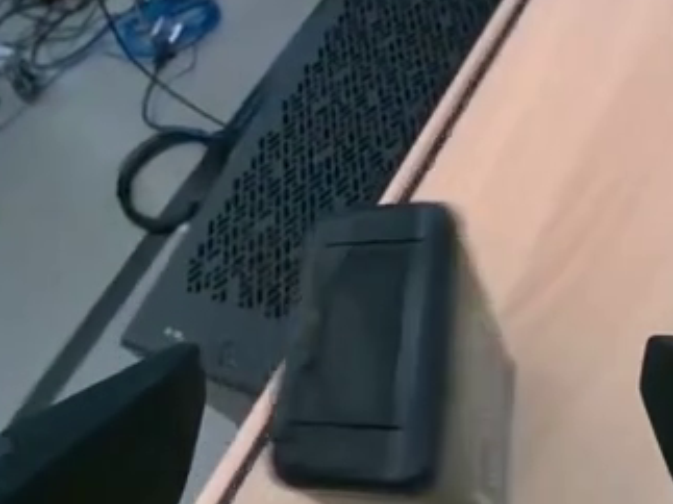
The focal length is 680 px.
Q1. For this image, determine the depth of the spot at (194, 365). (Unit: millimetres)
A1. 99 mm

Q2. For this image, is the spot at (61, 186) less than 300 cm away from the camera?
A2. Yes

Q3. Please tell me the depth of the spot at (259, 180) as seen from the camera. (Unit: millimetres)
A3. 681 mm

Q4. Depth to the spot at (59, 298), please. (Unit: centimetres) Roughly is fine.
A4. 154 cm

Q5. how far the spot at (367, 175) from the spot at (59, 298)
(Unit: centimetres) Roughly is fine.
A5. 113 cm

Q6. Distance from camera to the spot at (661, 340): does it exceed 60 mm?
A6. Yes

